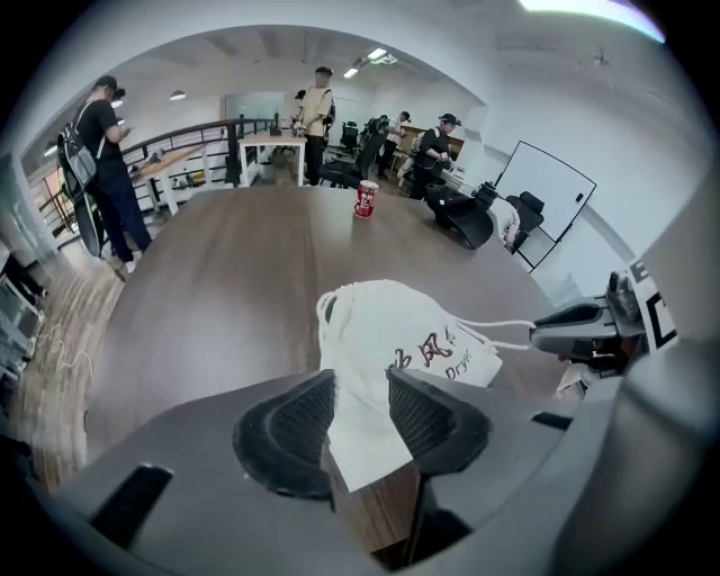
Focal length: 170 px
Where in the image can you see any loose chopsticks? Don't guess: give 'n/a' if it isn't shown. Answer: n/a
